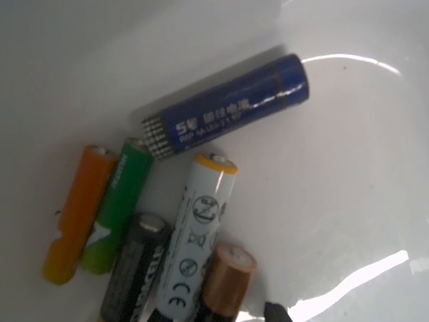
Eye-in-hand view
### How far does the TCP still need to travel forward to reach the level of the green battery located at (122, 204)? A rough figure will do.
7 mm

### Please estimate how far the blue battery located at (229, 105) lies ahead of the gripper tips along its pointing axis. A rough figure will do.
12 mm

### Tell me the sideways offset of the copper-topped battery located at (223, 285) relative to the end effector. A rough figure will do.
1 mm to the right

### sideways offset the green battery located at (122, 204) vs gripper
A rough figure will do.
31 mm to the left

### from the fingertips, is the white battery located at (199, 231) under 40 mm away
Yes

